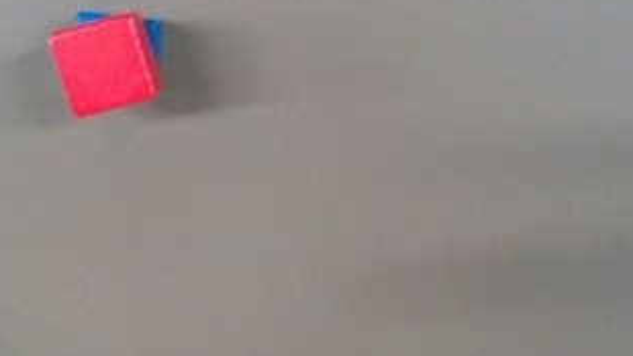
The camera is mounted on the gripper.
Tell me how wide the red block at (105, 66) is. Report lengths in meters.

0.052 m

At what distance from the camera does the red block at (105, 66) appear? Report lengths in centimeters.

44.1 cm

